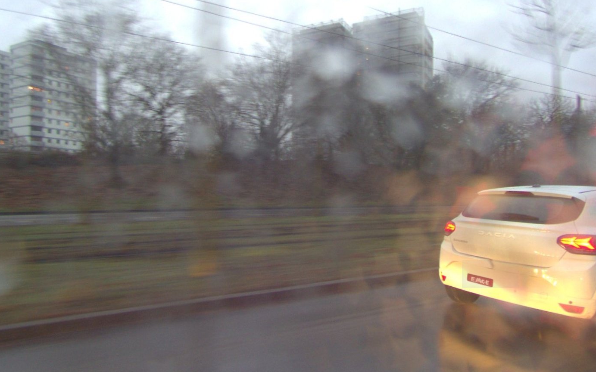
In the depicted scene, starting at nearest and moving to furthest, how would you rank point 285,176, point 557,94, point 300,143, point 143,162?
point 557,94 < point 143,162 < point 285,176 < point 300,143

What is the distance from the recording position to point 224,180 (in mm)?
30799

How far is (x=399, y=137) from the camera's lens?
40603 mm

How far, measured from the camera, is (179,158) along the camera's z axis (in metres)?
33.1

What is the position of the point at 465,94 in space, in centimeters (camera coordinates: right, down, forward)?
(969, -517, 2576)

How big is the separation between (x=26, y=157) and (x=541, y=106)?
86.0 ft

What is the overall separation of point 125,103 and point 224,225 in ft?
65.2

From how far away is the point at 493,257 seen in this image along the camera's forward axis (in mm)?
4200

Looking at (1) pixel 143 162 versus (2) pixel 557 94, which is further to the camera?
(1) pixel 143 162

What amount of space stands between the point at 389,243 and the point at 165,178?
2169cm

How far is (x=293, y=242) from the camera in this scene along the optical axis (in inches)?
365

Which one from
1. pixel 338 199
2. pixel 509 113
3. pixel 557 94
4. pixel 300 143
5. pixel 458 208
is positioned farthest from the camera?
pixel 509 113

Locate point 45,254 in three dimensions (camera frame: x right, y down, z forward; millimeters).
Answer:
(-4332, 1138, 6927)

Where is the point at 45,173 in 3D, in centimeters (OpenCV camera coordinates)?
(-1476, -69, 2352)

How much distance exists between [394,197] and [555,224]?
1343 inches

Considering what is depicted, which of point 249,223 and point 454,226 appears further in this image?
point 249,223

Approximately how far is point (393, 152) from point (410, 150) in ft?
35.1

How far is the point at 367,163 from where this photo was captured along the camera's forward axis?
45.2 metres

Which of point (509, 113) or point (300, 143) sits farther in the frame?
point (509, 113)

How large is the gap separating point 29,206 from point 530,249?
70.2ft

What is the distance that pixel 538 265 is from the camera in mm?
3982

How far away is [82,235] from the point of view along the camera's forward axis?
926cm

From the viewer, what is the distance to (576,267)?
13.2 ft
